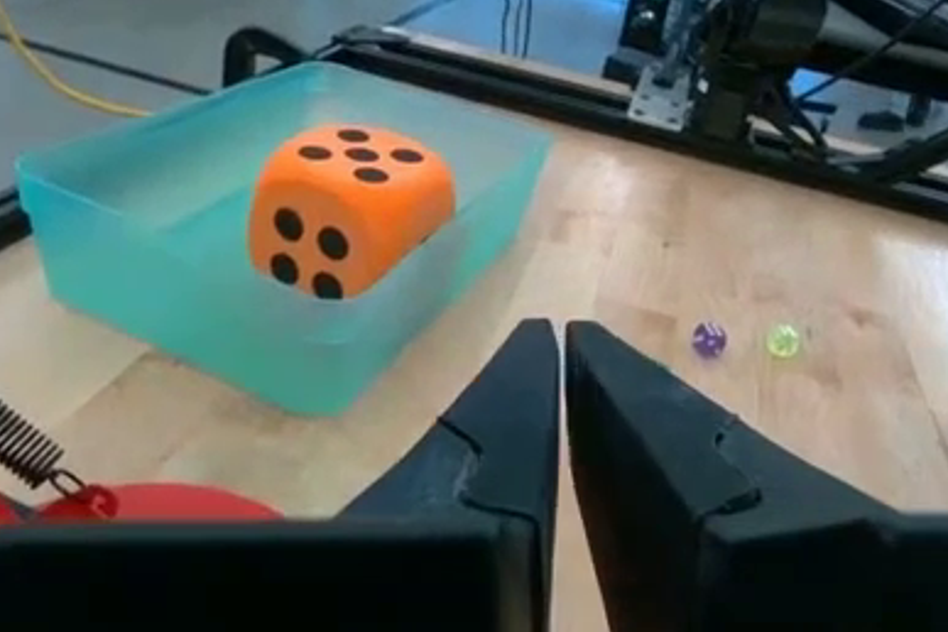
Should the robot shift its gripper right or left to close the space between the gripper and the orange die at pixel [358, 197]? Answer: Left.
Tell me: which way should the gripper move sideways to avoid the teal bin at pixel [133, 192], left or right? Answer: Right.
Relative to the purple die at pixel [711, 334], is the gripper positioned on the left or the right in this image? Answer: Left.
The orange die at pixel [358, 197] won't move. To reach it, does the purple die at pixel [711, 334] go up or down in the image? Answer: Up.
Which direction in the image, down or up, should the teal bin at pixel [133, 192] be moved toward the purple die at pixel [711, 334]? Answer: Down.
